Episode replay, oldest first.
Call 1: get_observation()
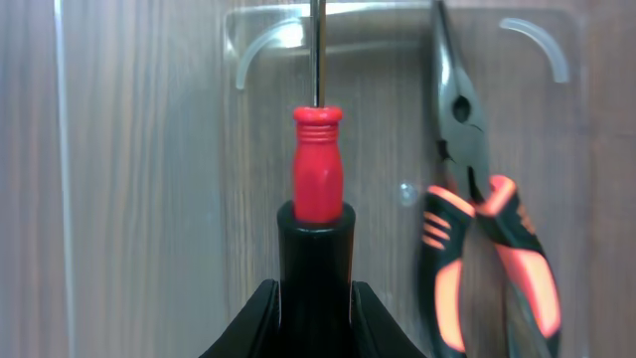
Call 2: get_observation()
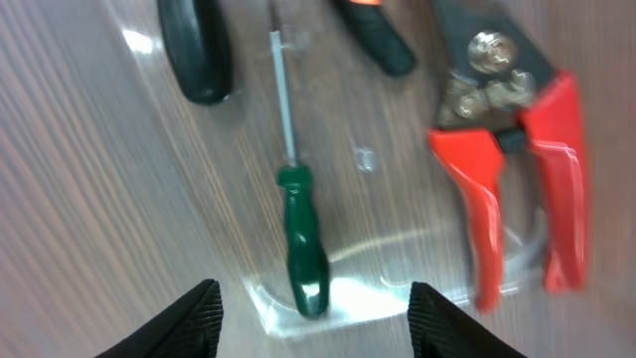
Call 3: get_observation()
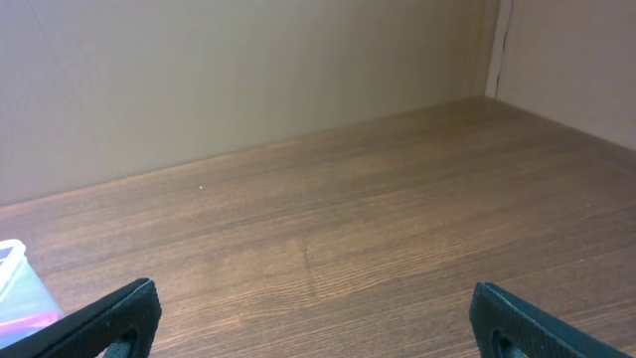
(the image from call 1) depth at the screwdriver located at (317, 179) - 74 mm.
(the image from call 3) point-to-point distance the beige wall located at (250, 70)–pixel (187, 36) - 109 mm.
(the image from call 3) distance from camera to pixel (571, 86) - 521 mm.
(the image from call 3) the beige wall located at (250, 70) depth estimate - 561 mm.
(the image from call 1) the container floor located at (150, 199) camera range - 142 mm.
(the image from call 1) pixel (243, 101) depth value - 142 mm.
